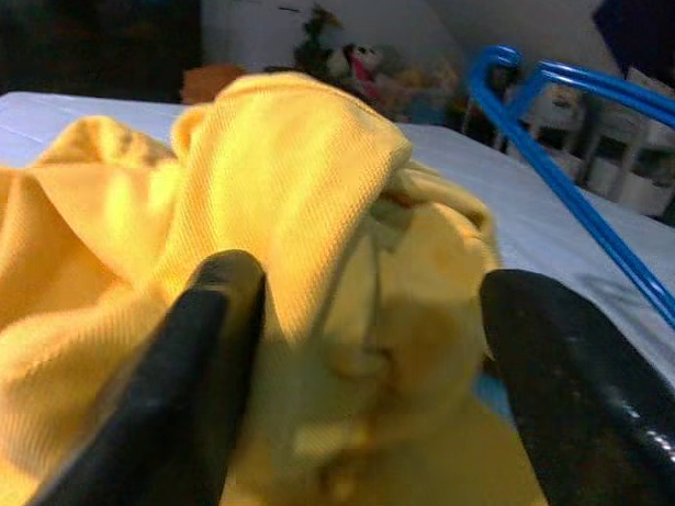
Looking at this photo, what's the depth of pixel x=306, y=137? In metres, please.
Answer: 0.114
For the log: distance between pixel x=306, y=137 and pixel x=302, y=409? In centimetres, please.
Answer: 6.6
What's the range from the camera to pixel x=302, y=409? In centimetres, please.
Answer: 8.6
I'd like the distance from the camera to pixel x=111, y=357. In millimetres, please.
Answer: 78
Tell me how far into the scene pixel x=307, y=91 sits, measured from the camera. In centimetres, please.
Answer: 13.7
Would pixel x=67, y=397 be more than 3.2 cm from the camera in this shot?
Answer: Yes
